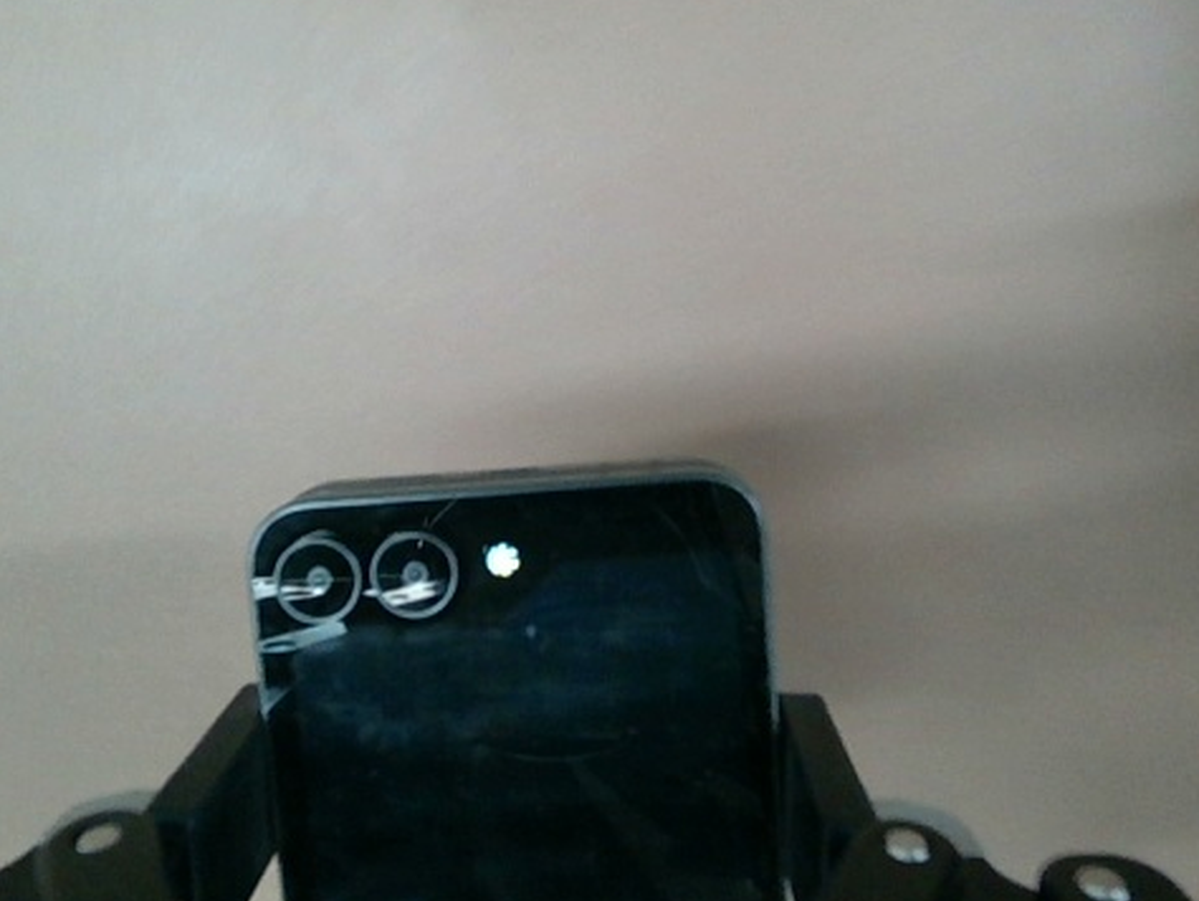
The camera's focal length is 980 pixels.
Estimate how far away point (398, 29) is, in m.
0.287
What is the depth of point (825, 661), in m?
0.313
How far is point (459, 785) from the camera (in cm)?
14.0
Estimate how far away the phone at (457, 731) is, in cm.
14.0
